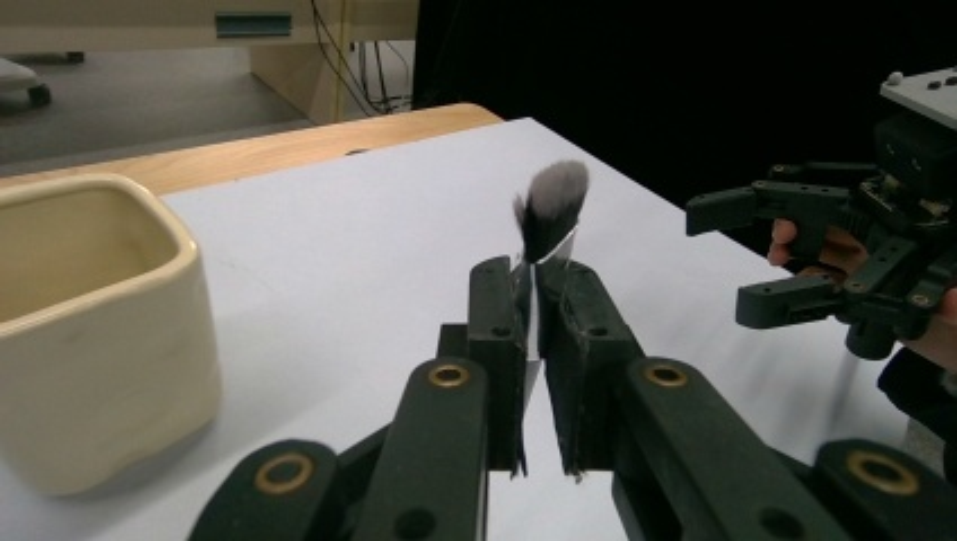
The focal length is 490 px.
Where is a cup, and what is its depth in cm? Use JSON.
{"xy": [91, 327], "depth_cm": 16.4}
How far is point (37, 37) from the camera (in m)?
1.044
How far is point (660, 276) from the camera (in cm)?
44.7
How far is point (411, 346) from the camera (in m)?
0.319
